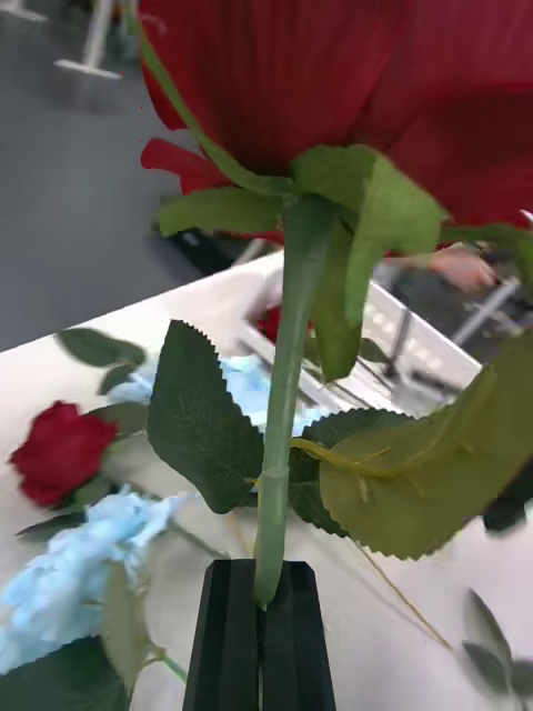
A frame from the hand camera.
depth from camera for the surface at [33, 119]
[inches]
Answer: 101.6 in.
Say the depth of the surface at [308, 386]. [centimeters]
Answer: 59.8 cm.
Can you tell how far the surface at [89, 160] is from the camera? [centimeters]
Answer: 254.2 cm.
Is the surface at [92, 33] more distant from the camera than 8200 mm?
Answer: No.
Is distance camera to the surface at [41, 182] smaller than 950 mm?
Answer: No.
